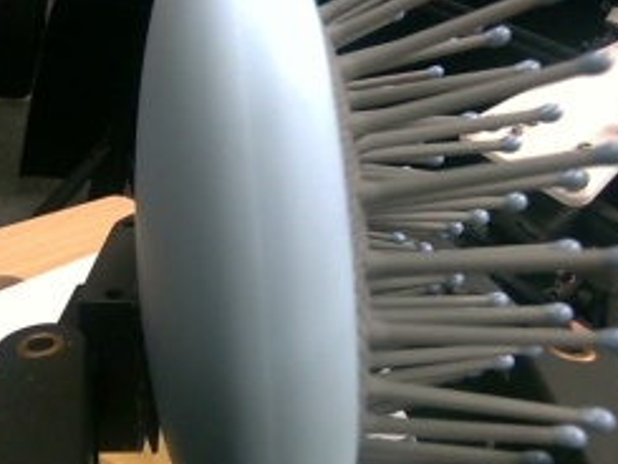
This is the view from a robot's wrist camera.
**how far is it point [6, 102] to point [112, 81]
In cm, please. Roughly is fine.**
My estimate is 109 cm.

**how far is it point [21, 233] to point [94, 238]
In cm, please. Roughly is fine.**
My estimate is 8 cm.

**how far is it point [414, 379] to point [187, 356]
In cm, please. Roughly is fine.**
My estimate is 3 cm.

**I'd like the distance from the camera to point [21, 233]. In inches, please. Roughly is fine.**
About 21 in.

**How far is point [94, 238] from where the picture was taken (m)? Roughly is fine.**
Maybe 0.57 m.

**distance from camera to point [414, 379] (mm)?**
Around 74 mm.

